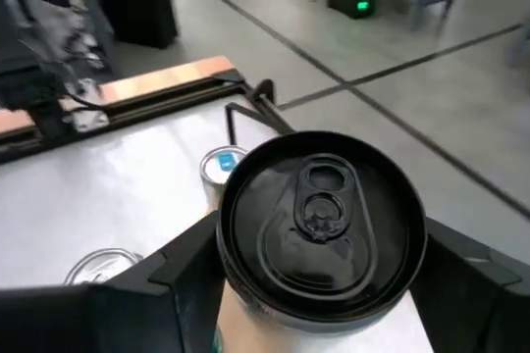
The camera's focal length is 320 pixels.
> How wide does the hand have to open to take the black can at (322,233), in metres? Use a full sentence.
A grasp on the black can at (322,233) requires a jaw opening of about 0.057 metres.
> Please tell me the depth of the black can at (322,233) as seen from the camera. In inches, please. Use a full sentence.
The estimated depth of the black can at (322,233) from the camera is 3.4 inches.
